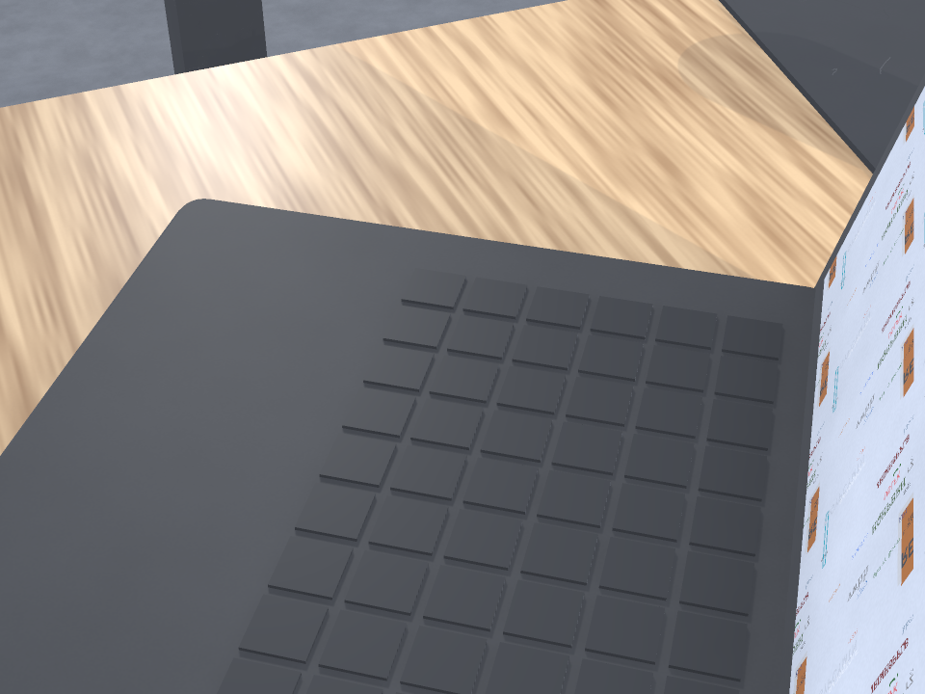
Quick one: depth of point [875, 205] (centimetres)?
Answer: Relative to the camera, point [875, 205] sits at a depth of 37.5 centimeters.
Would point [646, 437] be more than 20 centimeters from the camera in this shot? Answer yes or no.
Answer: yes
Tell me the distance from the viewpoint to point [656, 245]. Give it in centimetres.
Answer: Point [656, 245] appears at a camera distance of 45.8 centimeters.
